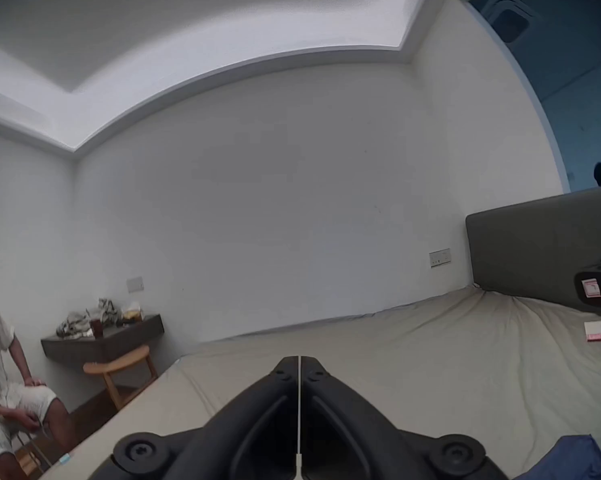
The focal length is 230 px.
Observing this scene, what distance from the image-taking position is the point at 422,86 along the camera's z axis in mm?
1434

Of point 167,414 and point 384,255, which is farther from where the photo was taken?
point 384,255

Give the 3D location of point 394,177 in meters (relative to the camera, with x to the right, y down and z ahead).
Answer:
(0.624, -0.430, 1.425)

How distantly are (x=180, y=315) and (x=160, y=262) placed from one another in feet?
1.34

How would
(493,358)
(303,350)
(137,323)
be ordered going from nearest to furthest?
(493,358)
(303,350)
(137,323)

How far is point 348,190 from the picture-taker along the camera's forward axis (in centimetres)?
142.8

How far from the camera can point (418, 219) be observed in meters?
1.41

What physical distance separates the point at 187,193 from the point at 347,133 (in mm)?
1167

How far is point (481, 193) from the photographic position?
1.20m

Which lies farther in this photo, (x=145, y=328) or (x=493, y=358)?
(x=145, y=328)

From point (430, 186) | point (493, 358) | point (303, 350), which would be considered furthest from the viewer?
point (430, 186)

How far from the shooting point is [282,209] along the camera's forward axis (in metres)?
1.43

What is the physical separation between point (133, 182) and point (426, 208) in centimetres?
218.7

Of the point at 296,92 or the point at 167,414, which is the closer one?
the point at 167,414

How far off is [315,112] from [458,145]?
1042 millimetres

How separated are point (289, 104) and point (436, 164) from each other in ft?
3.70

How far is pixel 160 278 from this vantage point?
1.44m

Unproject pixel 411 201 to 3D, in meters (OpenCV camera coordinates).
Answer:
(0.741, -0.270, 1.413)

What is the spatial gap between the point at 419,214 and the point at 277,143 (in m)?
1.06

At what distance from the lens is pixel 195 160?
57.91 inches

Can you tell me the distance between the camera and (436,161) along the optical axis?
4.669ft

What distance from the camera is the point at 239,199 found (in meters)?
1.44

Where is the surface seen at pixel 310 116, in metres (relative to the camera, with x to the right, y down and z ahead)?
(0.070, -0.869, 1.465)
